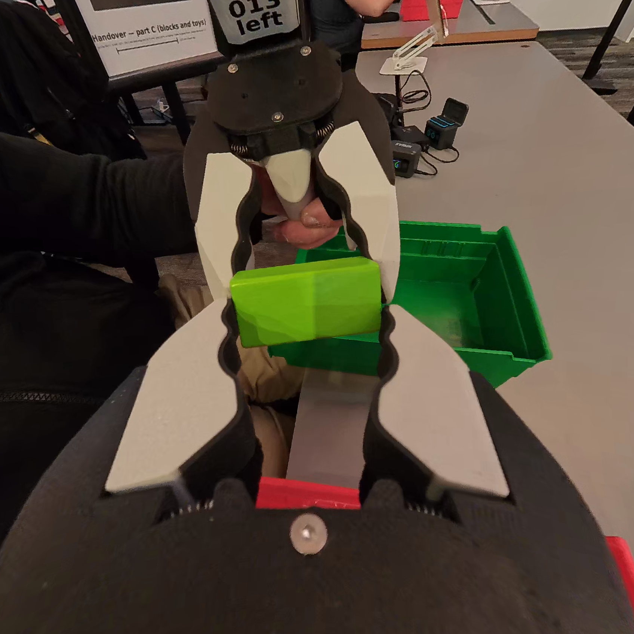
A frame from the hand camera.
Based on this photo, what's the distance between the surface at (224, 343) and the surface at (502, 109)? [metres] 1.202 m.
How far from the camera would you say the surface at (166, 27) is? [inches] 18.9 in.
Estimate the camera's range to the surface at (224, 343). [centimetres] 9.7 cm.
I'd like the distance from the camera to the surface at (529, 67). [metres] 1.158 m.
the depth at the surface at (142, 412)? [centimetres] 7.2 cm.
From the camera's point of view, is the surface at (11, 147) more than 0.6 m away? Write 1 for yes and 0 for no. 0
